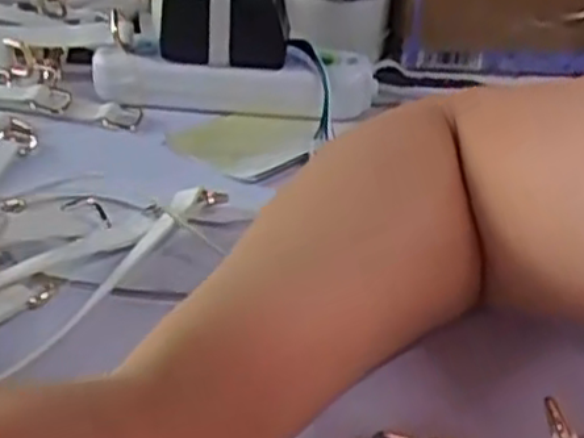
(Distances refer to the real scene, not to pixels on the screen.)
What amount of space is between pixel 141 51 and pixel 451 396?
31.1 centimetres

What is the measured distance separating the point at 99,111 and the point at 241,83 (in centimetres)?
8.9

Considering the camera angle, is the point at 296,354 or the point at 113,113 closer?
the point at 296,354

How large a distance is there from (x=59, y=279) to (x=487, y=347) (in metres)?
0.186

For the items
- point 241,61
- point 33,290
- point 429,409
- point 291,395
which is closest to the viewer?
point 291,395

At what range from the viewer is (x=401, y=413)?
342mm

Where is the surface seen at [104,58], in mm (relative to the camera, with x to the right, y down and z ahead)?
(-117, -100, 553)

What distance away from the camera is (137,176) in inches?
18.55

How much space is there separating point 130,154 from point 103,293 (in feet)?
0.423

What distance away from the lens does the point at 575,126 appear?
14.57 inches

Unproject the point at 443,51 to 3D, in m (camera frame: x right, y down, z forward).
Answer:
(0.105, -0.116, 0.621)

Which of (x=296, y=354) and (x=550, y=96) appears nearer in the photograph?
(x=296, y=354)

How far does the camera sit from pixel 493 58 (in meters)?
0.628

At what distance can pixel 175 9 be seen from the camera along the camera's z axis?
51.5cm

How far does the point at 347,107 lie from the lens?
54.3 cm

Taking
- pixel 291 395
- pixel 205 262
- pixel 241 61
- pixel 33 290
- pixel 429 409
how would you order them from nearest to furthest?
pixel 291 395
pixel 429 409
pixel 33 290
pixel 205 262
pixel 241 61

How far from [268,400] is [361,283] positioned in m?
0.061

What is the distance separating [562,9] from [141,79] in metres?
0.286

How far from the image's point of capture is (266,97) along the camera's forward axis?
0.545 m

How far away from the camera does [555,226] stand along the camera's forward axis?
0.363m

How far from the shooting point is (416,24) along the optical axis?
2.014ft

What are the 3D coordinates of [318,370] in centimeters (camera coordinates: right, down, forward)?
(0.9, 5.1, 30.0)

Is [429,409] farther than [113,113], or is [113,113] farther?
[113,113]
